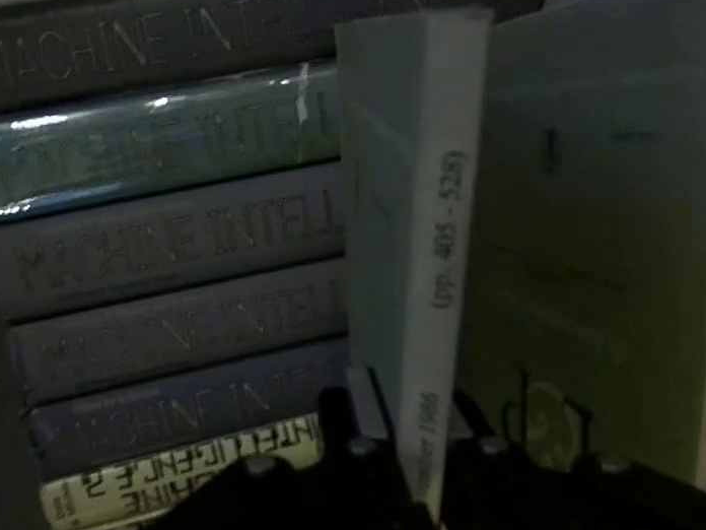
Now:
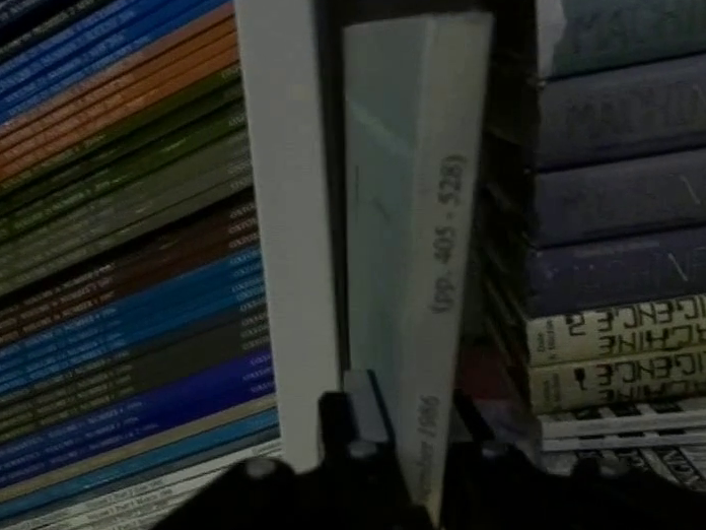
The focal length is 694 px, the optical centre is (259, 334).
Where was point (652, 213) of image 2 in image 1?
[143, 361]
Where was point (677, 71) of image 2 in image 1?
[126, 215]
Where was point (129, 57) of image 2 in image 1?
out of view
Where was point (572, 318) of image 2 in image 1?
[89, 477]
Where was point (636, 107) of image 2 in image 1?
[93, 253]
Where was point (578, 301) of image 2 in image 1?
[90, 458]
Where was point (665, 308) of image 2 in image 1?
[185, 455]
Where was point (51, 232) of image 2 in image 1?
out of view
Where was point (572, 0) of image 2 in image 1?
out of view
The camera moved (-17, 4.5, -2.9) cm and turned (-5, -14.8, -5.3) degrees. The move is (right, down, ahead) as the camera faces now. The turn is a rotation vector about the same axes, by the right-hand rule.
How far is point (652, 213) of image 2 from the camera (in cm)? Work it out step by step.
Same point in image 1: (143, 361)
Lens distortion: small
Corrected for the turn = (143, 361) rotated by (5, 14.8, 5.3) degrees = (324, 298)
Shift in x = 324 - 652 = -328 px
Pixels from centre = 324 - 259 = 65 px
Depth = (focal length · move right - pixels from centre · move ahead) / shift = (694 · (-17) - 65 · (-2.9)) / (-328) = (-11798 - (-188.5)) / (-328) = -11609.5 / (-328) = 35.4 cm
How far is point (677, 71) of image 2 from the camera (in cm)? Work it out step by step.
Same point in image 1: (126, 215)
Lens distortion: small
Corrected for the turn = (126, 215) rotated by (5, 14.8, 5.3) degrees = (320, 150)
Shift in x = 320 - 677 = -357 px
Pixels from centre = 320 - 259 = 61 px
Depth = (focal length · move right - pixels from centre · move ahead) / shift = (694 · (-17) - 61 · (-2.9)) / (-357) = (-11798 - (-176.9)) / (-357) = -11621.1 / (-357) = 32.6 cm
